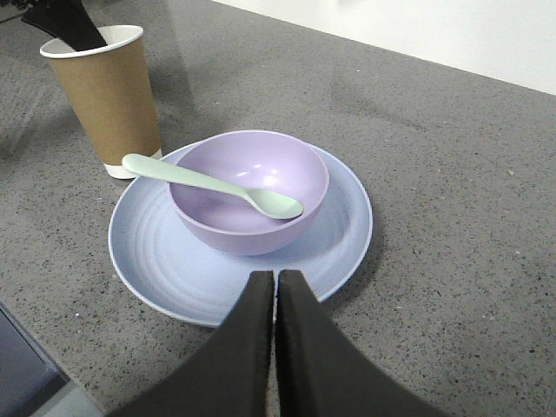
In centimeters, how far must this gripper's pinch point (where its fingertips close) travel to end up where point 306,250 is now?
24.5

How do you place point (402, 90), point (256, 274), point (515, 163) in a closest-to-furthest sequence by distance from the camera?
point (256, 274), point (515, 163), point (402, 90)

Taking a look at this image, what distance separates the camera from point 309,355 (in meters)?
0.08

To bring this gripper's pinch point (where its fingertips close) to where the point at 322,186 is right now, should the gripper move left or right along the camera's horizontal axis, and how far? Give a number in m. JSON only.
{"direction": "right", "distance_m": 0.038}

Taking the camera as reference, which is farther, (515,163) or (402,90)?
(402,90)

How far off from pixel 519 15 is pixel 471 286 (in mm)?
377

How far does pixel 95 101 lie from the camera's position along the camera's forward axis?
38.3 cm

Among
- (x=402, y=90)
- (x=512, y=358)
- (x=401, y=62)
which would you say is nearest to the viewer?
(x=512, y=358)

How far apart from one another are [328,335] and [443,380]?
9.76 inches

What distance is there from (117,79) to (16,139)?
0.23 meters

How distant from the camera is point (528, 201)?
0.41m

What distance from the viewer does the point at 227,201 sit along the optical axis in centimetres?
40.4

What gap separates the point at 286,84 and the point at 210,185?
0.28 meters

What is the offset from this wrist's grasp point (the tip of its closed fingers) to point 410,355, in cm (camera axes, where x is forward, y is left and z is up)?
(18.1, -9.3, -8.3)

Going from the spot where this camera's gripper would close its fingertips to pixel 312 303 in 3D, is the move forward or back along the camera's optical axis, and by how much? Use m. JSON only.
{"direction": "back", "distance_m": 0.024}

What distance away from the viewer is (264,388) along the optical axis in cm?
6.6

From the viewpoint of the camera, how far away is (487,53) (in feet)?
1.91

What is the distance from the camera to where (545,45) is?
53.5 centimetres

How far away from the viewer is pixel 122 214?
0.38 m

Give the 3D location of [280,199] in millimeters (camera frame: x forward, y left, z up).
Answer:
(393, -4, -5)

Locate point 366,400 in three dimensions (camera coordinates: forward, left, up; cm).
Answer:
(6.2, -1.3, -2.9)

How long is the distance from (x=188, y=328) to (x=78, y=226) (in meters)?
0.16

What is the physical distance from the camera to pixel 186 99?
57.5cm

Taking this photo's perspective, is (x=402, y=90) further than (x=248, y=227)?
Yes

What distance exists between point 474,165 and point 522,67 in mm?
205

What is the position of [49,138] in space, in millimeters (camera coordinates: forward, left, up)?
(514, 268, 65)

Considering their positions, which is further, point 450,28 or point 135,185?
point 450,28
